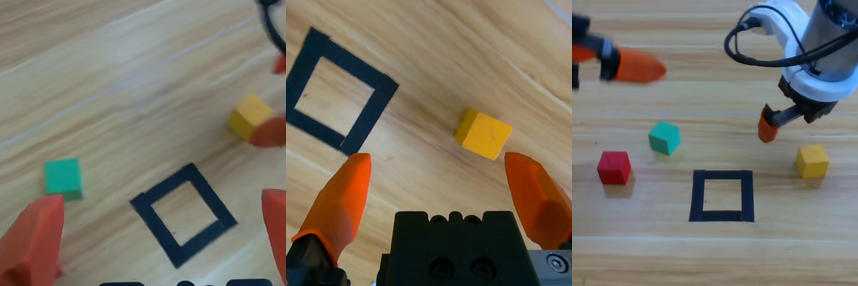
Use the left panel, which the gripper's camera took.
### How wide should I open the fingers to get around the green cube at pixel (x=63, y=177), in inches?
1.6

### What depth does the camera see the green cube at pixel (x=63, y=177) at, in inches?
15.3

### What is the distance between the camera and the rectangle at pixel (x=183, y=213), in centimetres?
42.9

